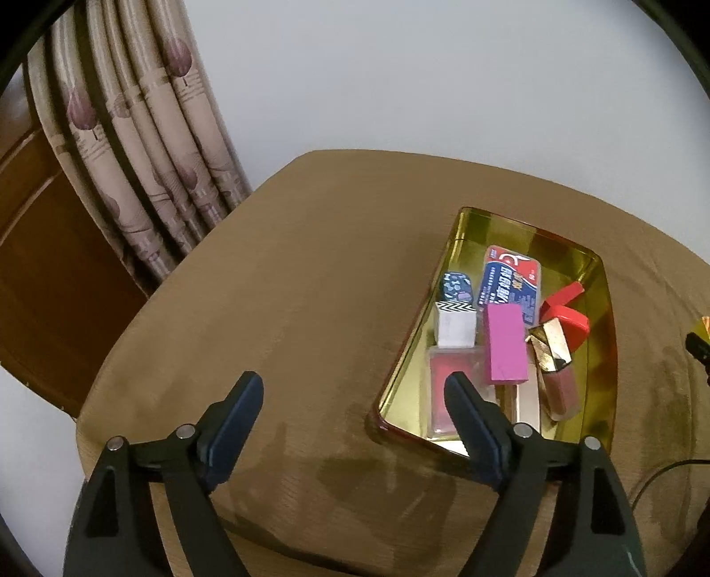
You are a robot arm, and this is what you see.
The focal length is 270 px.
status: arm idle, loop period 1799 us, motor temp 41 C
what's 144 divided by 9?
144 divided by 9 is 16.

What's the distance to the spot seen at <557, 381> from the camera position, in mm?
166 mm

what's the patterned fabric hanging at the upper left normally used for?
It's a curtain, normally used to cover a window or doorway for privacy or to block light.

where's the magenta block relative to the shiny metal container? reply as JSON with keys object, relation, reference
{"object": "magenta block", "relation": "in", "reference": "shiny metal container"}

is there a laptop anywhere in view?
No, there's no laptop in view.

The magenta block seen at <506, 344> and pixel <431, 119>: which of them is farther from the lens?
Pixel <431, 119>

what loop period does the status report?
1799 us

